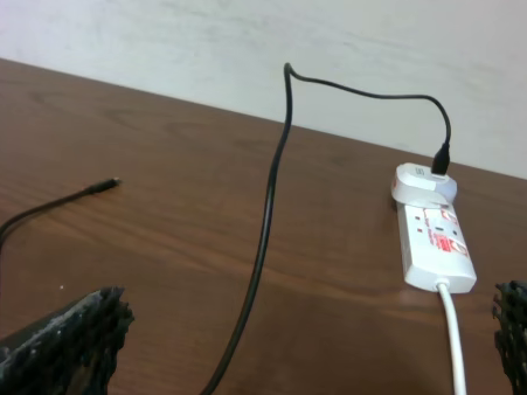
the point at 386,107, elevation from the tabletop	5.9 cm
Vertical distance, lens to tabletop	24.2 cm
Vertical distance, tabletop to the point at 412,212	2.4 cm
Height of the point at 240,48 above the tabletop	10.3 cm
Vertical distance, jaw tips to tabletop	16.4 cm
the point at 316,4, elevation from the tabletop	18.4 cm
